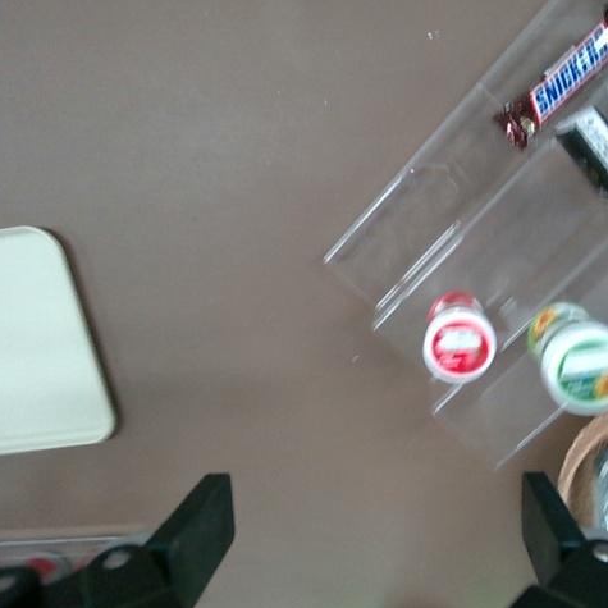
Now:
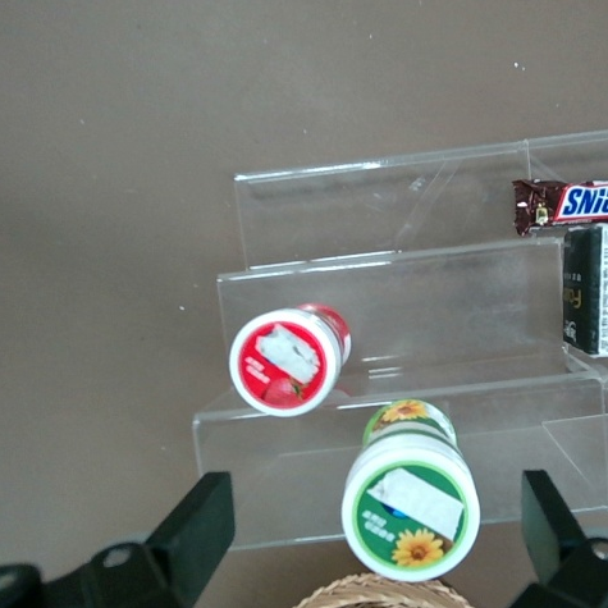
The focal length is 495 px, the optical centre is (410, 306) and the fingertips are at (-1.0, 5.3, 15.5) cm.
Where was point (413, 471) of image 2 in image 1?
[575, 349]
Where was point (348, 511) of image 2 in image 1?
[559, 391]
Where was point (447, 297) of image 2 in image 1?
[511, 229]
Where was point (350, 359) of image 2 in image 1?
[485, 312]
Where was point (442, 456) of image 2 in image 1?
[584, 330]
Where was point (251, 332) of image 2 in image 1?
[431, 344]
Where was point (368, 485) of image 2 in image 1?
[559, 373]
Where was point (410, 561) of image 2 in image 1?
out of view
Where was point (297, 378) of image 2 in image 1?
[474, 346]
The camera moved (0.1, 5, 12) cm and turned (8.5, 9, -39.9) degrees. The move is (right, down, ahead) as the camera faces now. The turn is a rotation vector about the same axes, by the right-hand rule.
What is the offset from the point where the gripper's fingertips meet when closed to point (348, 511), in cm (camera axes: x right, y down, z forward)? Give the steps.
In image 1: (559, 391)
Lens distortion: small
With the camera's turn undone = (559, 391) rotated by (-8.5, -9, 39.9) degrees = (373, 514)
Disparity in x = 373 - 348 = 25 px
Pixels from centre = 373 - 410 = -37 px
Depth = (focal length * move right - pixels from centre * move ahead) / disparity = (495 * 0.1 - (-37) * 12) / 25 = (49.5 - (-444)) / 25 = 493.5 / 25 = 19.7 cm
Right of the camera = (x - centre x) * depth / focal length = (348 - 410) * 19.7 / 495 = -2.5 cm
Down from the camera = (y - centre y) * depth / focal length = (511 - 306) * 19.7 / 495 = 8.2 cm
From the fingertips = (right, down, depth) - fingertips = (-2.5, 8.2, 19.7) - (-1.0, 5.3, 15.5) = (-1.5, 2.9, 4.2) cm
If I closed now, would that point be between the fingertips? no
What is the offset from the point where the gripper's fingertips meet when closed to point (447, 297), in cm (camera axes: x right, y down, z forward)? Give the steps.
In image 1: (511, 229)
Lens distortion: small
With the camera's turn undone = (511, 229) rotated by (-8.5, -9, 39.9) degrees = (438, 353)
Disparity in y = 353 - 297 = 56 px
Pixels from centre = 353 - 306 = 47 px
Depth = (focal length * move down - pixels from centre * move ahead) / disparity = (495 * 5 - 47 * 12) / 56 = (2475 - 564) / 56 = 1911 / 56 = 34.1 cm
Right of the camera = (x - centre x) * depth / focal length = (447 - 410) * 34.1 / 495 = 2.5 cm
Down from the camera = (y - centre y) * depth / focal length = (297 - 306) * 34.1 / 495 = -0.6 cm
From the fingertips = (right, down, depth) - fingertips = (2.5, -0.6, 34.1) - (-1.0, 5.3, 15.5) = (3.5, -5.9, 18.6) cm
If I closed now, would that point be between the fingertips? no
